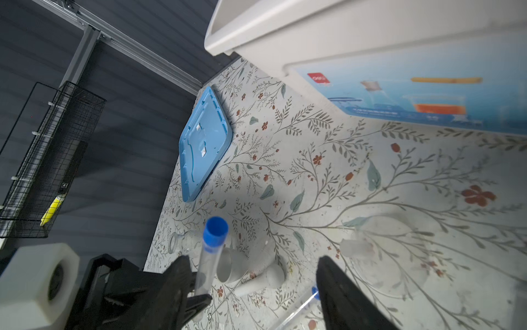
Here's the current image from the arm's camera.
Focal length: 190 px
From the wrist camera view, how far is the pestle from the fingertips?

16.2cm

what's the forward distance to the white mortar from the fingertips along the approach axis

11.2cm

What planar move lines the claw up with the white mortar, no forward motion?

left by 3.4cm and down by 16.3cm

